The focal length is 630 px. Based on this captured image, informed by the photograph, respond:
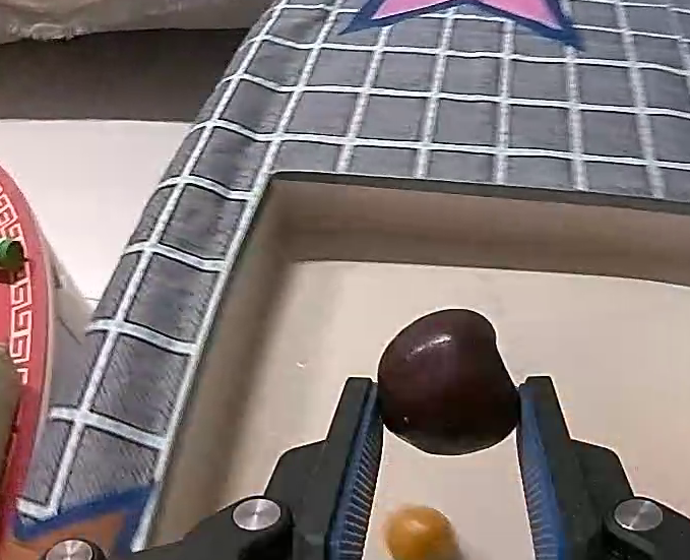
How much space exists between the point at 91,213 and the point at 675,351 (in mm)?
1080

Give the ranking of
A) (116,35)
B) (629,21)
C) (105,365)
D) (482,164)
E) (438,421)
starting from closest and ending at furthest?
(438,421) < (105,365) < (482,164) < (629,21) < (116,35)

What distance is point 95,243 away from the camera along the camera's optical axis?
106.7 cm

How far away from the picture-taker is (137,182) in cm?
113.4

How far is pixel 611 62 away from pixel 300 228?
21.8 cm

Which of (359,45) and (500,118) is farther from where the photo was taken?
(359,45)

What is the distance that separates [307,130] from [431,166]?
7.2 cm

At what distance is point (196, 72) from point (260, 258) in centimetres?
112.4

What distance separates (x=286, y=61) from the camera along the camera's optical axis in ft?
1.20

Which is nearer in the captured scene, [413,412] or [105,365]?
[413,412]

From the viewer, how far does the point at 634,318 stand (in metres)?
0.23

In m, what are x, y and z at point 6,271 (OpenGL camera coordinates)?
(-0.333, 0.002, -0.551)

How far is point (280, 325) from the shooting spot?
0.25m

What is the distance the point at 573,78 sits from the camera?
0.33 metres

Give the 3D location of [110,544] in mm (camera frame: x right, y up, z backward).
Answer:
(-89, -97, -206)

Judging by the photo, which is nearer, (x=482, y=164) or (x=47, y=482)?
(x=47, y=482)

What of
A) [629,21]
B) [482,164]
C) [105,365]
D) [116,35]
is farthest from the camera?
[116,35]

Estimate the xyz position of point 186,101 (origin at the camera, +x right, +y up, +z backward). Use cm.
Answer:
(-33.1, 35.5, -121.5)

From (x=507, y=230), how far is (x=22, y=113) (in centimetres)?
137.3

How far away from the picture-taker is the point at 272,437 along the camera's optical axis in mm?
226

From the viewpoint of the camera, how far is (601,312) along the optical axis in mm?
239

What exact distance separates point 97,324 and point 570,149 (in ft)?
0.79

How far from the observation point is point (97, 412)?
9.18 inches
